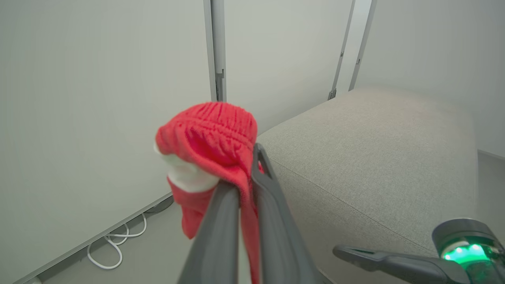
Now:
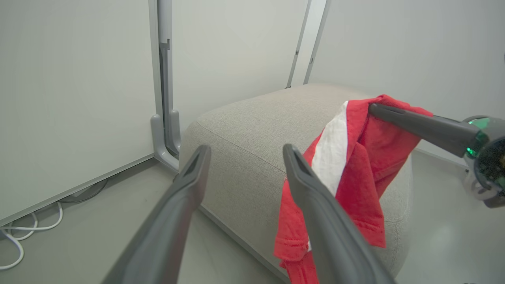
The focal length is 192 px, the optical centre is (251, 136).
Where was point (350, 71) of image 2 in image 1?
[403, 70]
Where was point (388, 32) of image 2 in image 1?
[446, 25]
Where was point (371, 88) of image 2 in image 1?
[429, 88]
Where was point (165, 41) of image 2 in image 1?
[220, 71]
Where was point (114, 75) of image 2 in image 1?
[182, 108]
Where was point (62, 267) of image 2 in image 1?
[151, 269]
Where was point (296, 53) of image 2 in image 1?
[341, 54]
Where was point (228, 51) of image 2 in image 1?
[274, 68]
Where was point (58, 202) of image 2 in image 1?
[142, 213]
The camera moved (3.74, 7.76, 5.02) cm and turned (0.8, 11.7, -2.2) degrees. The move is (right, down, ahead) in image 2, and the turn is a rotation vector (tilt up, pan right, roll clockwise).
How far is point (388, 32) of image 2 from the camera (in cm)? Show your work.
Match in image 1: (446, 25)
Lens distortion: too large to triangulate
Depth by eye ≈ 109.6 cm
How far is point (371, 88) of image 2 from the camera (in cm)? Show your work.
Match in image 1: (429, 88)
Lens distortion: too large to triangulate
Depth by eye ≈ 124.6 cm
